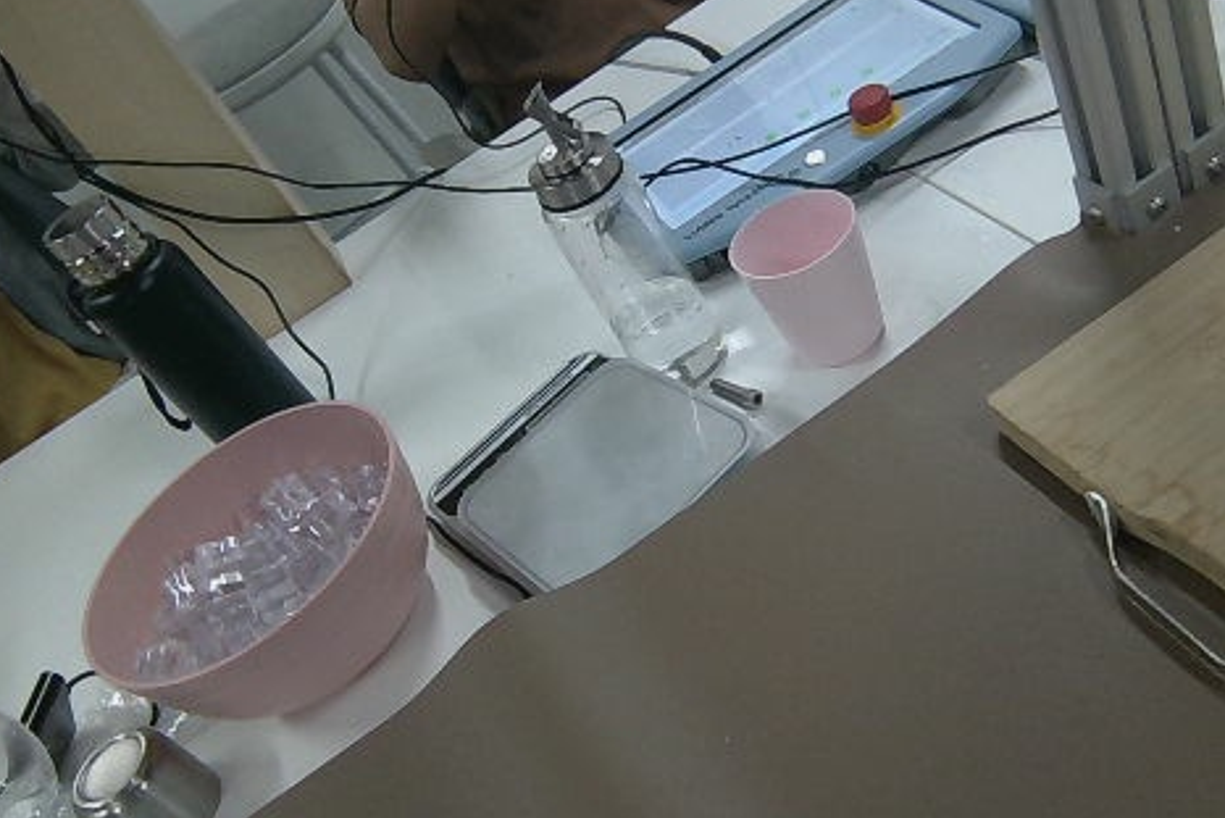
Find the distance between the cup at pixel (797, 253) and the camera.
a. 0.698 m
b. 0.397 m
a. 0.698 m
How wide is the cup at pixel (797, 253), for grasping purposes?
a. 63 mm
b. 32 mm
a. 63 mm
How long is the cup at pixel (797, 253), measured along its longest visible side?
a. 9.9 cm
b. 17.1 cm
a. 9.9 cm
